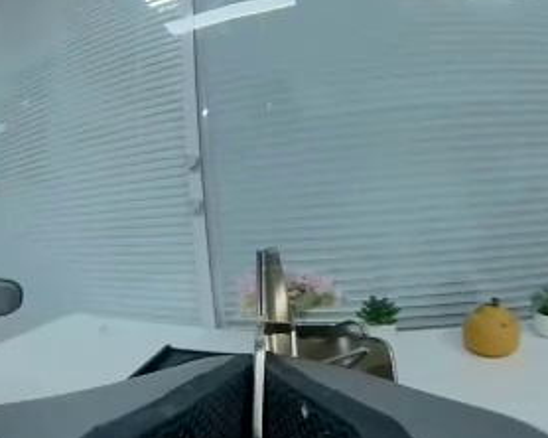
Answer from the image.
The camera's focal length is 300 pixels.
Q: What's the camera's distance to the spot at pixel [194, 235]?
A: 640 mm
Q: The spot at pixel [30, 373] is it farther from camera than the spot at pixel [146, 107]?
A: no
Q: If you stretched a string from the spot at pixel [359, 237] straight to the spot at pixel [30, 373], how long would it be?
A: 680 mm
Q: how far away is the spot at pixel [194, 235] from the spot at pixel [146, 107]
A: 341 mm
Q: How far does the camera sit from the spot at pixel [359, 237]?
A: 578 mm
